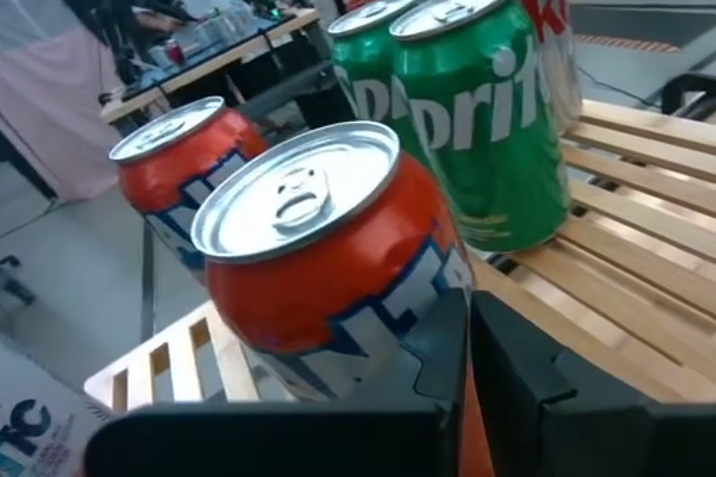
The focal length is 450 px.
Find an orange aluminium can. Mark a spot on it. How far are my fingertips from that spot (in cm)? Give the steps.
Where the fingertips would meet: pixel (468, 308), depth ≈ 11.0 cm
Orange aluminium can: pixel (327, 239), depth ≈ 9.9 cm
Forward = object depth - fingertip depth = 9.9 - 11.0 = -1.1 cm
Right of the fingertips ≈ -3.2 cm
Down from the fingertips ≈ -1.7 cm
Distance = sqrt(forward^2 + right^2 + down^2) = sqrt((-1.1)^2 + (-3.2)^2 + (-1.7)^2) = 3.8 cm
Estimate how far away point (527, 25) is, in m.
0.182
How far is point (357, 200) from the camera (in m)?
0.101
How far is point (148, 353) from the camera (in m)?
0.285
